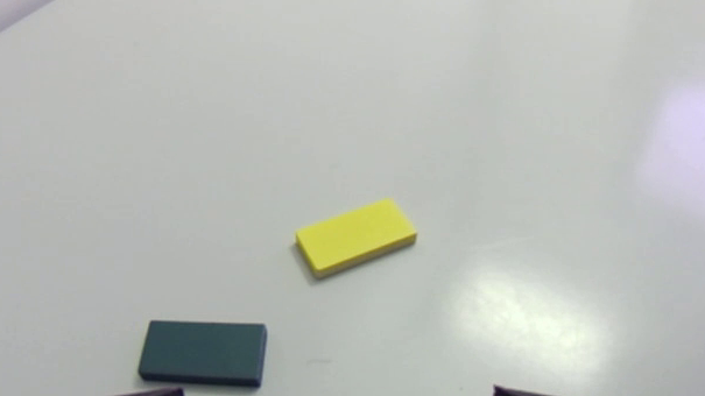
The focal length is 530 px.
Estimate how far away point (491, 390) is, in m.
0.16
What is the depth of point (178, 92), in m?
0.28
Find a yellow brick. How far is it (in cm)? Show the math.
Location: (369, 231)
Edges: (304, 255), (406, 218)
Size in pixels = sqrt((406 - 304)^2 + (255 - 218)^2) = 109 px
True size: about 4.2 cm
Distance = focal length * true size / size in pixels = 530 * 4.2 / 109 = 20.4 cm
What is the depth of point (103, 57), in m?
0.31
